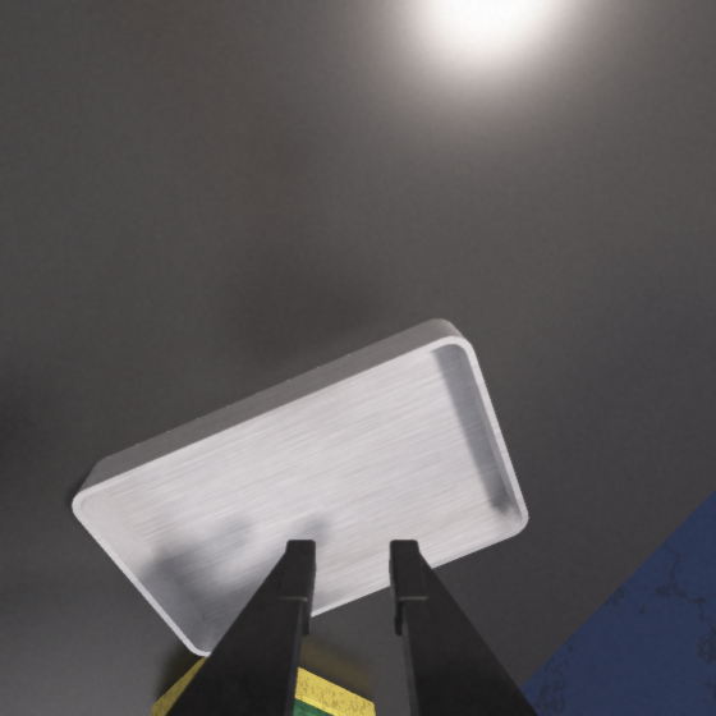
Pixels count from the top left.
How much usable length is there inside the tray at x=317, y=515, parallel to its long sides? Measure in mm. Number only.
157
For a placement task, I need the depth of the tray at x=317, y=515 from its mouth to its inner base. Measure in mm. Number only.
18
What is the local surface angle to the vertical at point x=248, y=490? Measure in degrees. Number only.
90
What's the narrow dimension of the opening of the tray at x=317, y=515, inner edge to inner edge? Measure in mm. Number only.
98
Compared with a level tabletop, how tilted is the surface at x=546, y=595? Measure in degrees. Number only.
0
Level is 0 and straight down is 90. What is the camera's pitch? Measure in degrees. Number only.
66
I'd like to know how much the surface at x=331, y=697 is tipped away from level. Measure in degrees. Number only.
90
